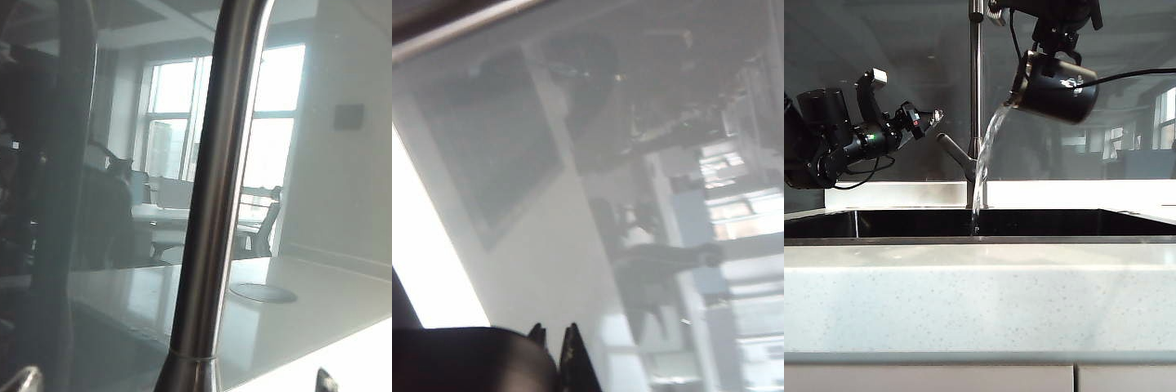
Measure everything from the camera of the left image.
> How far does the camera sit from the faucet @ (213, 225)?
7.8 in
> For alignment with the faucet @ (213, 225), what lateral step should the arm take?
0.3 in right
